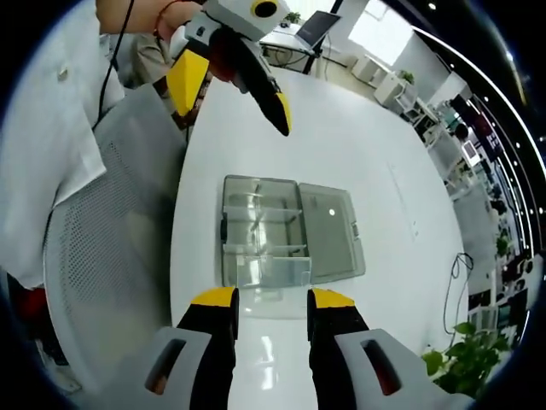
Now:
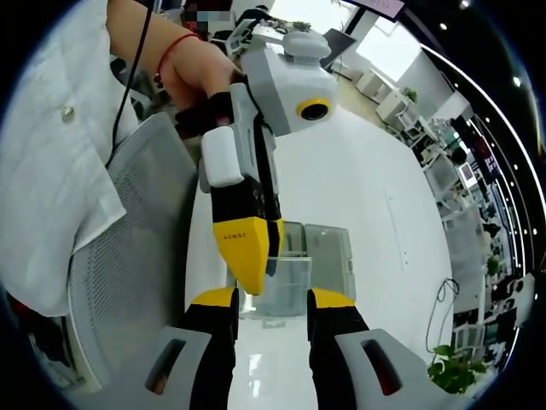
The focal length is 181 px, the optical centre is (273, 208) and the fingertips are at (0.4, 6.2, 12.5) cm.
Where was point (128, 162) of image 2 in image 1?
[113, 127]
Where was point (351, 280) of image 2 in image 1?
[357, 247]
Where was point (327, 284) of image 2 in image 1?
[329, 253]
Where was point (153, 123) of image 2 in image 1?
[139, 93]
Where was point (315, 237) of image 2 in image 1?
[312, 198]
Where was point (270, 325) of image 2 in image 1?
[267, 297]
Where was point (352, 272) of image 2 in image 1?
[358, 238]
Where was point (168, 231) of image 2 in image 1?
[155, 202]
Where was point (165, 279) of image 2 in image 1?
[150, 254]
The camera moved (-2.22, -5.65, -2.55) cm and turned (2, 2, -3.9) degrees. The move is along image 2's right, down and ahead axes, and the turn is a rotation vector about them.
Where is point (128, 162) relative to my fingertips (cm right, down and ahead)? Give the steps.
Same point in image 1: (113, 127)
Lens distortion: too large to triangulate
Estimated depth ≈ 17.1 cm
Right of the camera ≈ -18.7 cm
Down from the camera ≈ -5.9 cm
Offset = (right, down, depth) − fingertips = (-18.7, -5.9, 17.1) − (0.4, 6.2, 12.5) = (-19.1, -12.1, 4.6) cm
Between the fingers? no
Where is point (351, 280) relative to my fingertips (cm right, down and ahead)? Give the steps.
Same point in image 1: (357, 247)
Lens distortion: too large to triangulate
Estimated depth ≈ 32.0 cm
Right of the camera ≈ 15.6 cm
Down from the camera ≈ 14.4 cm
Offset = (right, down, depth) − fingertips = (15.6, 14.4, 32.0) − (0.4, 6.2, 12.5) = (15.2, 8.2, 19.5) cm
Between the fingers? no
